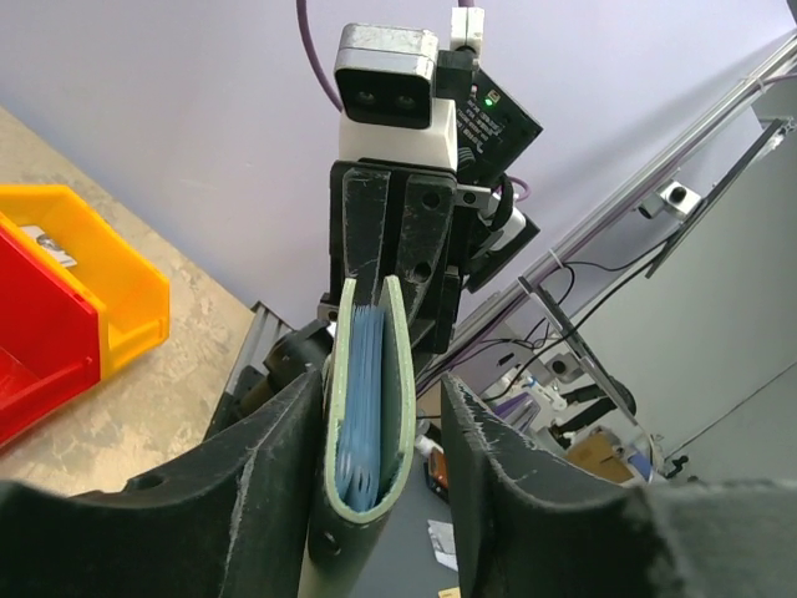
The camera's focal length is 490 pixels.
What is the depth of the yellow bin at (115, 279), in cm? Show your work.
True size ~ 18.2 cm
Edge pixels: (38, 186), (148, 349)
Apparent size = sqrt((148 - 38)**2 + (349 - 186)**2) = 197 px
Depth = focal length * true size / apparent size = 490 * 18.2 / 197 = 45.3 cm
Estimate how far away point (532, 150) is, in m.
0.761
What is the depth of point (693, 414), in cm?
293.6
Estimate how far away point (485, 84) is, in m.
0.276
